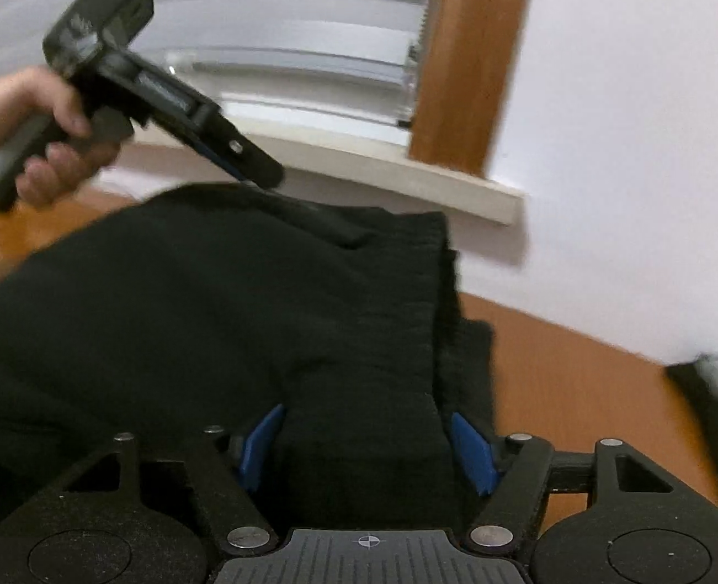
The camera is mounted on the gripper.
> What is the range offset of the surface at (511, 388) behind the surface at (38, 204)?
Looks like 11.3 cm.
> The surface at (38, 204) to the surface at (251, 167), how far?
Approximately 13.7 cm.
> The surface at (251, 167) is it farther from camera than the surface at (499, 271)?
Nope
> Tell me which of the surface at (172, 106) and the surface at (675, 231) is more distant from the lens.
Looks like the surface at (675, 231).
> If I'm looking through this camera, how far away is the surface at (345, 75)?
Depth: 42.9 cm.
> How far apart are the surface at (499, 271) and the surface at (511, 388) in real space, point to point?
Straight line: 13.1 cm.
